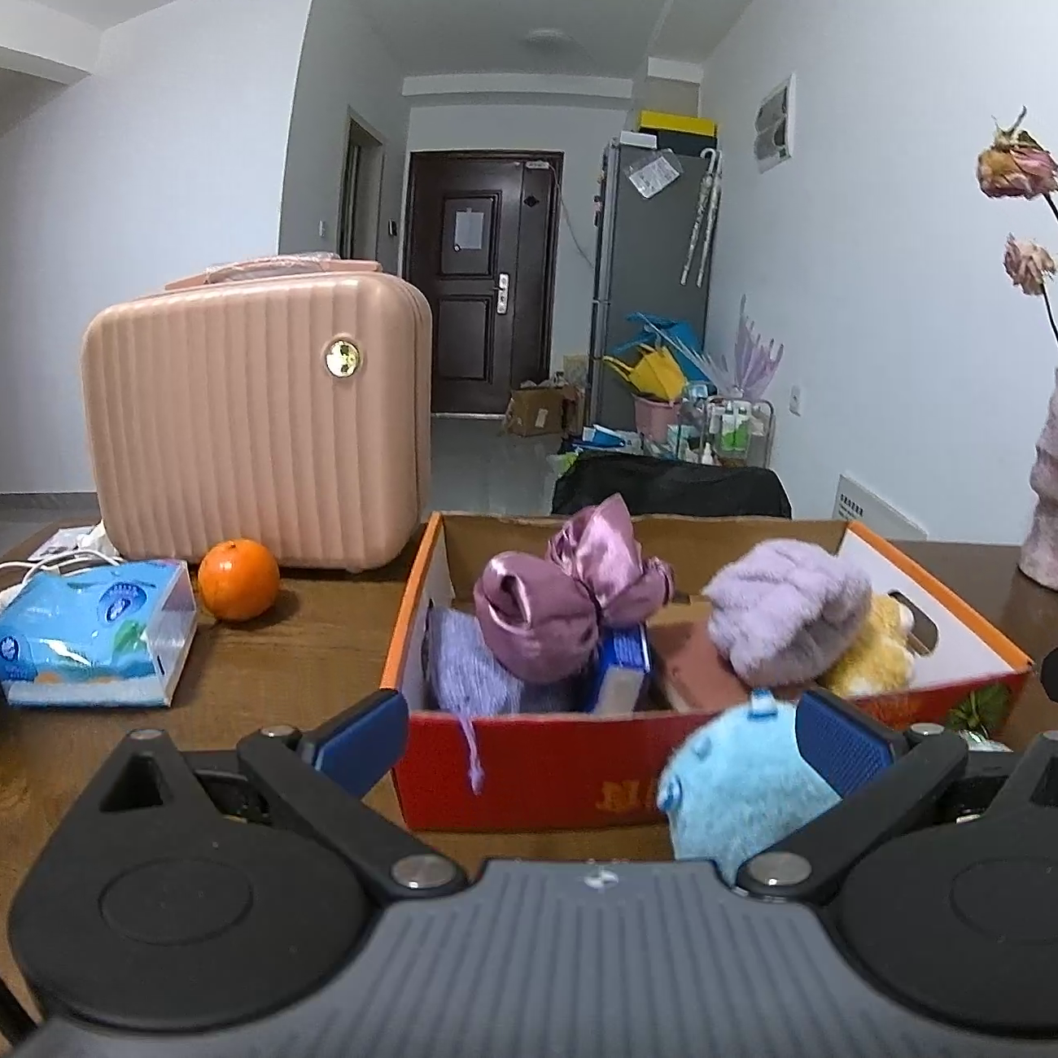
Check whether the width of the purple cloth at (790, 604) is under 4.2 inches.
Yes
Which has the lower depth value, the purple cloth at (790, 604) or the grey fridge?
Going with the purple cloth.
